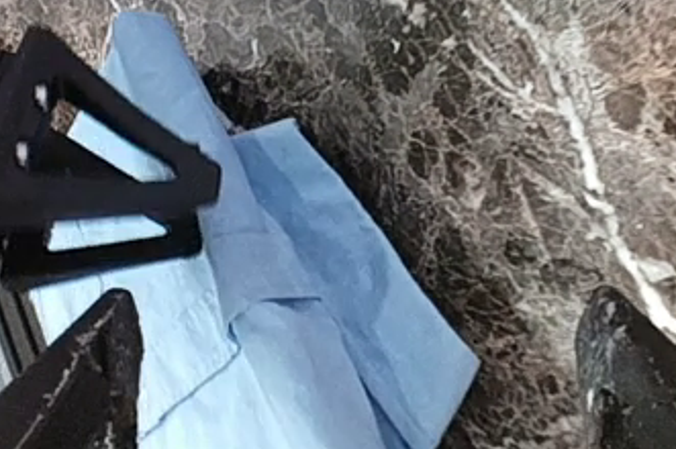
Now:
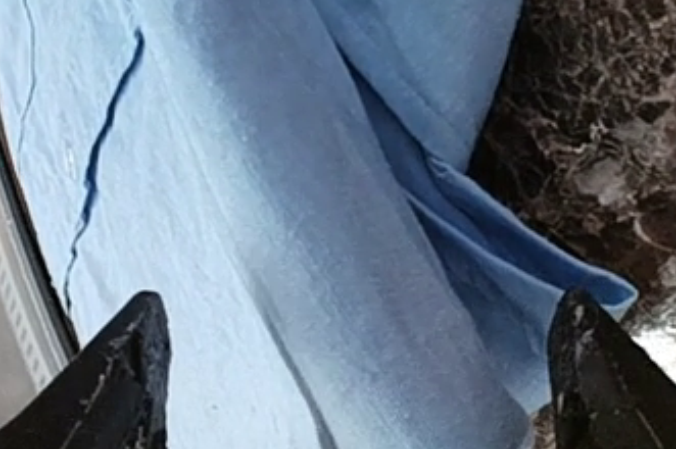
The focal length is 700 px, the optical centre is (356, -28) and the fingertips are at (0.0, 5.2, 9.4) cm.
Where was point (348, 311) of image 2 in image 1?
out of view
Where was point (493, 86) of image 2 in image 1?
[453, 415]
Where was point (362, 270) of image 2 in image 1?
out of view
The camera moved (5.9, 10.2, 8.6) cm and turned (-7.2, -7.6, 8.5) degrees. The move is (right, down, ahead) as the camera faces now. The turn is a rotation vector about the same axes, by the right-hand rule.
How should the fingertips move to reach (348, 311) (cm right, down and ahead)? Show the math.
Same point in image 1: out of view, so can't triangulate
Estimated depth: about 9.3 cm
Right of the camera: about -0.1 cm
Down from the camera: about 4.9 cm
Offset = (right, down, depth) - fingertips = (-0.1, 4.9, 9.3) - (0.0, 5.2, 9.4) = (-0.1, -0.3, -0.1) cm
Between the fingers? yes
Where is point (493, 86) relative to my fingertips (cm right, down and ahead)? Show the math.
Same point in image 1: (453, 415)
Lens distortion: too large to triangulate
Estimated depth: about 14.5 cm
Right of the camera = (x - centre x) * depth / focal length = (493 - 356) * 14.5 / 700 = 2.8 cm
Down from the camera = (y - centre y) * depth / focal length = (86 - (-28)) * 14.5 / 700 = 2.4 cm
Offset = (right, down, depth) - fingertips = (2.8, 2.4, 14.5) - (0.0, 5.2, 9.4) = (2.8, -2.8, 5.1) cm
Between the fingers? no
